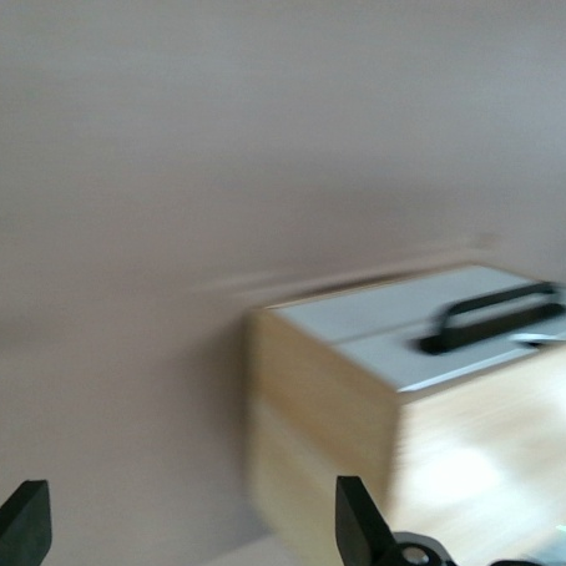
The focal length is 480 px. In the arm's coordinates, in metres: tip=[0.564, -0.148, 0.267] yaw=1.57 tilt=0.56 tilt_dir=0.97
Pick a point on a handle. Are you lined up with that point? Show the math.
Handle: pixel (450, 337)
Where the gripper would land: (56, 269)
Gap right in the image ≈ 0.273 m
Gap up in the image ≈ -0.056 m
Image right, in the arm's axes = (cos(yaw), sin(yaw)) = (cos(1.57), sin(1.57)) = (0.001, 1.000)
Image up, in the arm's axes = (-sin(yaw), cos(yaw)) = (-1.000, 0.001)
Move = gap right × image right + gap up × image up = 0.273 × (0.001, 1.000) + (-0.056) × (-1.000, 0.001) = (0.056, 0.273) m
Goal = tip + move = (0.564, -0.148) + (0.056, 0.273) = (0.620, 0.125) m
Length of the move = √(0.056² + 0.273²) = 0.279 m
Lined up (within 0.02 m)? 0.279 ≥ 0.02, so no
